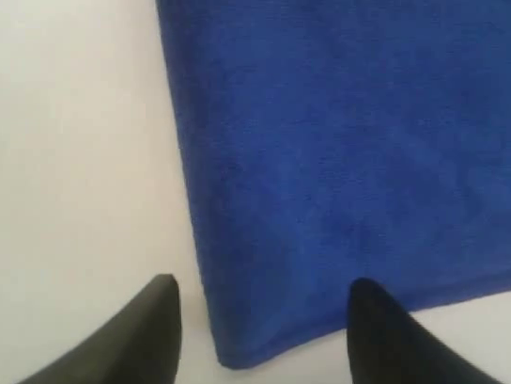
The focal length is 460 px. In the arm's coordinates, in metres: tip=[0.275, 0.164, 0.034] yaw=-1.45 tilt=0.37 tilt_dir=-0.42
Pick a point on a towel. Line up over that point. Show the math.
Towel: pixel (360, 124)
Where the gripper would land: (246, 287)
Gap right in the picture: about 0.038 m
Gap up in the picture: about 0.053 m
Picture right, in the arm's axes = (cos(yaw), sin(yaw)) = (cos(-1.45), sin(-1.45)) = (0.121, -0.993)
Picture up, in the arm's axes = (-sin(yaw), cos(yaw)) = (0.993, 0.121)
Move = gap right * picture right + gap up * picture up = 0.038 * (0.121, -0.993) + 0.053 * (0.993, 0.121) = (0.057, -0.031) m
Target = tip + move = (0.275, 0.164) + (0.057, -0.031) = (0.332, 0.133) m
Length of the move = sqrt(0.057^2 + (-0.031)^2) = 0.065 m
Lined up before moving (within 0.02 m)? 0.065 >= 0.02, so no
